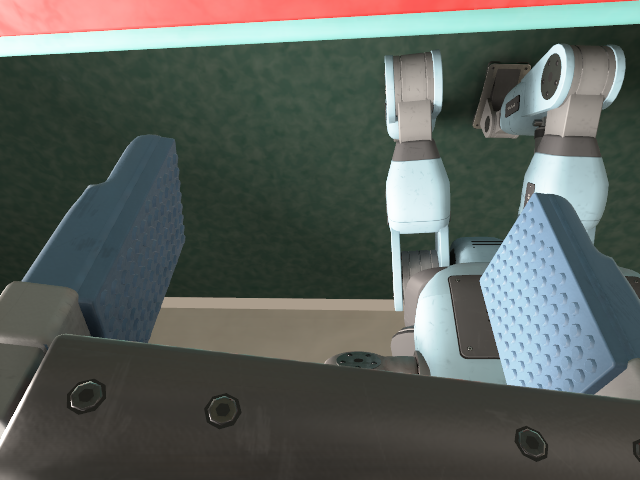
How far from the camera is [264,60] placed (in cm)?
143.1

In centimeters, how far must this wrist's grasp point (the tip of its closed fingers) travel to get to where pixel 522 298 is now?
5.2

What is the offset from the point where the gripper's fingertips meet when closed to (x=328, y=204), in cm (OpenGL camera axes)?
(2.7, 14.0, -172.8)

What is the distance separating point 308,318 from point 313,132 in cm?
111.2

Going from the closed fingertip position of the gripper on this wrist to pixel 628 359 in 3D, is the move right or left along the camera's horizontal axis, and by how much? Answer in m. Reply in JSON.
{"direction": "right", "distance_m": 0.051}

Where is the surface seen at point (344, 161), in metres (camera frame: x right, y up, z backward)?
(0.092, 0.295, -1.695)

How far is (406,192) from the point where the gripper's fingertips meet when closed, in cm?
86.0

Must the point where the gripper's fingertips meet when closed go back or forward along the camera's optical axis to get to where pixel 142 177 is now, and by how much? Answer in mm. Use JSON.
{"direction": "back", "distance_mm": 29}

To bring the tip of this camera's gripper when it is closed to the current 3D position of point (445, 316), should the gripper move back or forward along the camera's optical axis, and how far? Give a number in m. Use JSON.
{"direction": "forward", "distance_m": 0.538}

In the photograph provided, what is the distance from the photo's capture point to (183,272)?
226.5cm

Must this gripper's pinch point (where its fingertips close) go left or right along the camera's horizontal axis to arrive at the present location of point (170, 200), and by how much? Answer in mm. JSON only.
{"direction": "left", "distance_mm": 46}

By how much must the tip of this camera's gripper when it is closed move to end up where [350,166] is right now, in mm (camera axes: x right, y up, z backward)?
(108, 272, -1579)

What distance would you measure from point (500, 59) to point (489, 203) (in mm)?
595

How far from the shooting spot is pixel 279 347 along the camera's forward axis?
228.1cm

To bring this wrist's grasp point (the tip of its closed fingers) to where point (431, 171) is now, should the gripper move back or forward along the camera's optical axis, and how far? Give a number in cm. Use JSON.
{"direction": "forward", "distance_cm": 82.9}

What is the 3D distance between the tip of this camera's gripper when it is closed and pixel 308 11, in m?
0.509

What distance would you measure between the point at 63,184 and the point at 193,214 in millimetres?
541

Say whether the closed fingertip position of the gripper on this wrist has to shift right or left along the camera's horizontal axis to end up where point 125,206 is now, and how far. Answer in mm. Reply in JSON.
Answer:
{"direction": "left", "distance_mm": 48}

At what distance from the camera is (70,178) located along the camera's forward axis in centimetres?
185.8

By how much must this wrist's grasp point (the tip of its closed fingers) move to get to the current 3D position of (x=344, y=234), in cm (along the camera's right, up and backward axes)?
(10.0, 1.8, -185.1)
